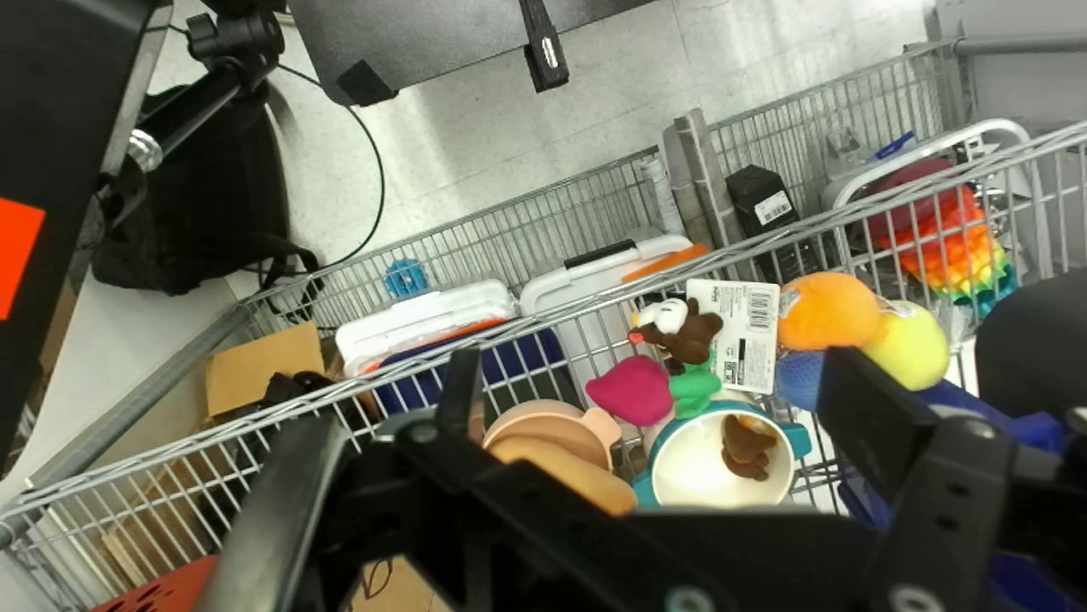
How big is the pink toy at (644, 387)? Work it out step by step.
Actual span ≈ 6.3 cm
Endpoints: (607, 411), (666, 374)
Span in the image = √((666 - 607)² + (411 - 374)²) = 70 px
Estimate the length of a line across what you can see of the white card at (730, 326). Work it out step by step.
Actual span ≈ 9.8 cm
Endpoints: (727, 387), (733, 281)
Span in the image = √((733 - 727)² + (387 - 281)²) = 106 px
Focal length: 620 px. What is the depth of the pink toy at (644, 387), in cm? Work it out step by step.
Distance from the camera = focal length × actual span / span in the image = 620 × 6.3 / 70 = 55.8 cm
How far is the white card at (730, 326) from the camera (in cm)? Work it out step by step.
Distance from the camera = focal length × actual span / span in the image = 620 × 9.8 / 106 = 57.3 cm
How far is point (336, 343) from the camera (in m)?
1.029
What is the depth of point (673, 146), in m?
1.061
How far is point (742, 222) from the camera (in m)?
1.053
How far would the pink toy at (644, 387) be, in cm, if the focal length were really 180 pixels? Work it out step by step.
Distance from the camera = focal length × actual span / span in the image = 180 × 6.3 / 70 = 16.2 cm
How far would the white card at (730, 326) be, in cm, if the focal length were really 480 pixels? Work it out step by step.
Distance from the camera = focal length × actual span / span in the image = 480 × 9.8 / 106 = 44.4 cm
